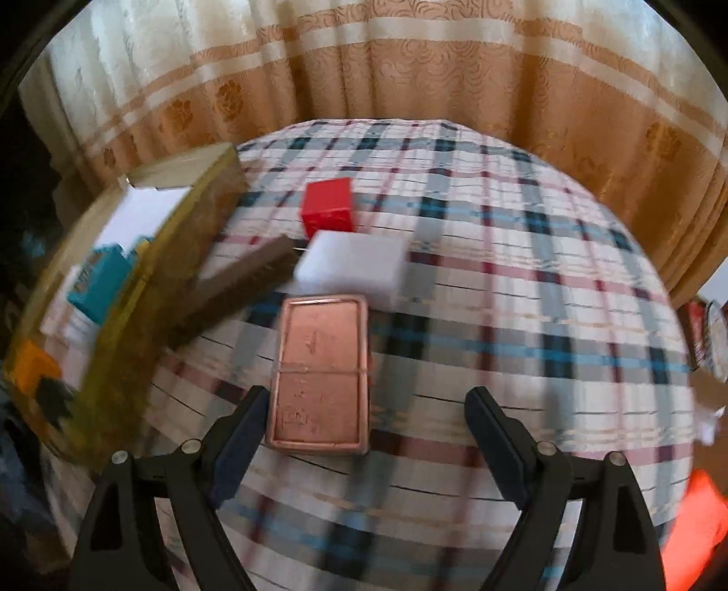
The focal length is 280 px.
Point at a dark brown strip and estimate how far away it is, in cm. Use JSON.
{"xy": [245, 277], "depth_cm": 14.0}
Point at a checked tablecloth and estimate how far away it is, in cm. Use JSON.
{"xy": [523, 318], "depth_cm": 13.5}
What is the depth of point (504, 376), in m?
0.120
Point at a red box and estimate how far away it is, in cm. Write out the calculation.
Location: (328, 206)
Edges: (299, 212), (353, 203)
Apparent size = √((353 - 299)² + (212 - 203)²) = 55 px
Real size ≈ 3.2 cm
Distance = focal length · real size / apparent size = 280 · 3.2 / 55 = 16.3 cm
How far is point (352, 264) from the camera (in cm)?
13.8
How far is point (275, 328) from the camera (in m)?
0.149
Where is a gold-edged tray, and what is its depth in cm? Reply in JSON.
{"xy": [191, 237], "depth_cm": 16.9}
